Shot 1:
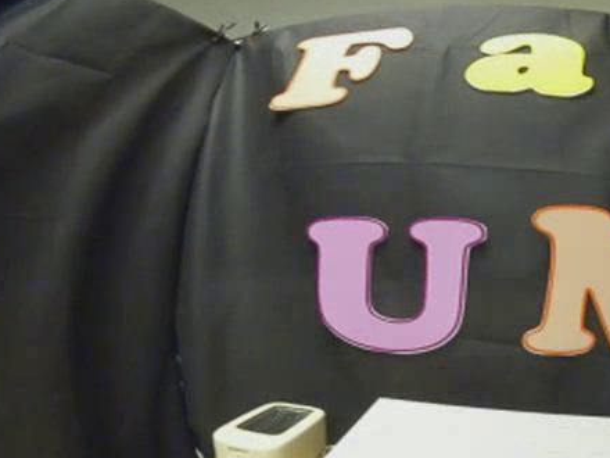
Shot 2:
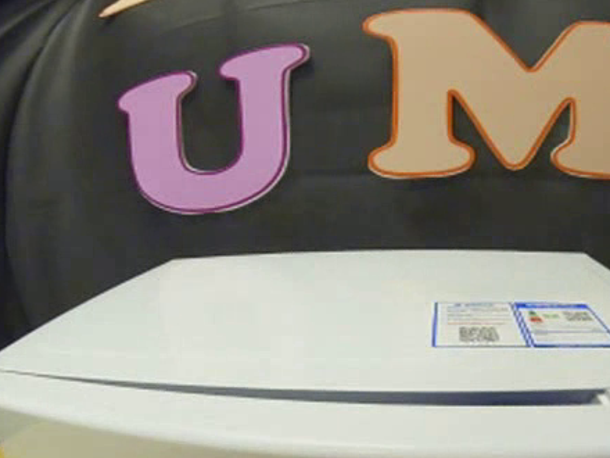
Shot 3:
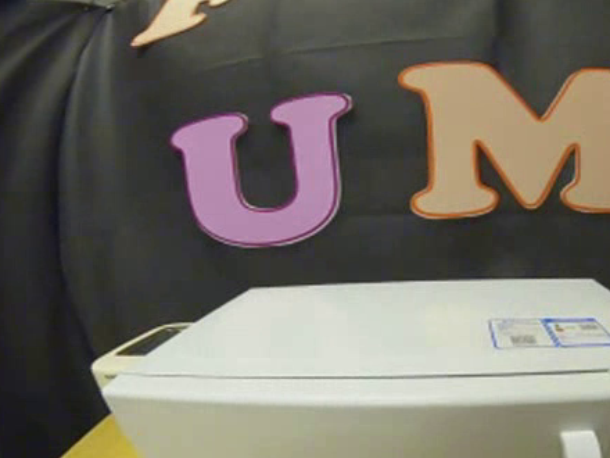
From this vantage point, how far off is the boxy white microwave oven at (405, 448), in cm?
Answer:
I'd say 21.8 cm.
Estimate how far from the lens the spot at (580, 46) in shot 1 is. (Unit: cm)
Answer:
67.6 cm or so.
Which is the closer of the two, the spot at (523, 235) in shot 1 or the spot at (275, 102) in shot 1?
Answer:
The spot at (523, 235) in shot 1 is the nearer one.
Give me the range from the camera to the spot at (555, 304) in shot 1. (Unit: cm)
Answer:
Estimated at 59.4 cm.
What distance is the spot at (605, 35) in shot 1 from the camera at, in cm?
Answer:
66.3 cm or so.
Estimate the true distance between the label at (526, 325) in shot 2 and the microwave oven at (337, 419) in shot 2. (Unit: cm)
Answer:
I'd say 10.7 cm.
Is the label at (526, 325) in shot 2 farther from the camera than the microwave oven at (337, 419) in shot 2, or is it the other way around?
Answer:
I'd go with the label.
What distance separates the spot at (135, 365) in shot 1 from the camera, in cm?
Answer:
Estimated at 78.3 cm.
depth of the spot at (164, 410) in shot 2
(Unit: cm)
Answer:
Approximately 14.9 cm.
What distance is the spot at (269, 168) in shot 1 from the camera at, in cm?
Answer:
The camera is 89.0 cm from the spot at (269, 168) in shot 1.
